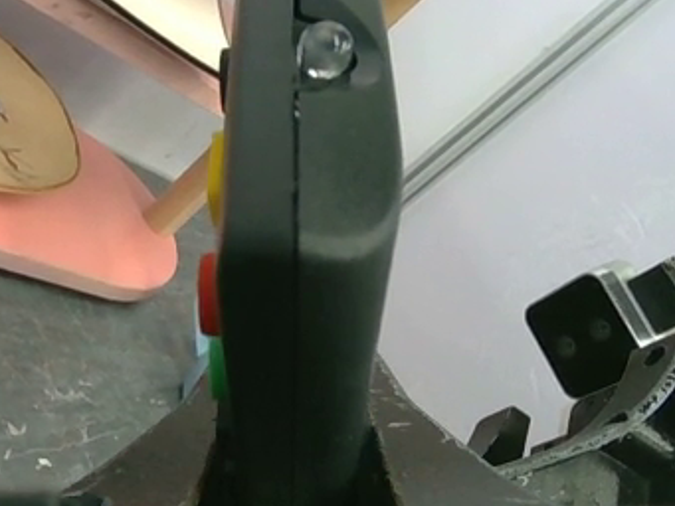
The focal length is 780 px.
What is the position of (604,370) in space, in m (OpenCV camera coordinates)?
(0.100, 0.044, 0.292)

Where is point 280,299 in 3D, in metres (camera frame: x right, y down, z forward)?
(-0.005, 0.004, 0.068)

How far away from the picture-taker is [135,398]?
528mm

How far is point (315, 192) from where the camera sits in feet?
0.223

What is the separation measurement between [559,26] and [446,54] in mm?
148

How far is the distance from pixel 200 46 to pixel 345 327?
37.0 centimetres

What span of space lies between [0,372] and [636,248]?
64.0 cm

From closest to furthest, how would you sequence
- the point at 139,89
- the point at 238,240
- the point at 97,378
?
1. the point at 238,240
2. the point at 97,378
3. the point at 139,89

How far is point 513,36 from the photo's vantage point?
89.9cm

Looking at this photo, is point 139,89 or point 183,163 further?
point 183,163

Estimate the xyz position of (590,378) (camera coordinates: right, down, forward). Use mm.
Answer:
(96, 48, 298)

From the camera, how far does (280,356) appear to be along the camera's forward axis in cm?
7.2

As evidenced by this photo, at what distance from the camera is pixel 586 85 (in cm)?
91.5

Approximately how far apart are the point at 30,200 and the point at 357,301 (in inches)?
20.03

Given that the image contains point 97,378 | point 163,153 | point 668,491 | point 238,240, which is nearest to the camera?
point 238,240

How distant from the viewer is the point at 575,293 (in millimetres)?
296

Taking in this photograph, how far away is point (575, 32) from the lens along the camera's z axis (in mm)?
922

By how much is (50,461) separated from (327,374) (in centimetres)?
40.8

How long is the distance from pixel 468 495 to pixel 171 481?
0.104 feet

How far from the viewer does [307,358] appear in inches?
2.86

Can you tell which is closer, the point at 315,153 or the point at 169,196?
the point at 315,153

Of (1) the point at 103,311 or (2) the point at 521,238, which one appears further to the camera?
(2) the point at 521,238

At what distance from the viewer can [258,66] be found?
7.6 centimetres
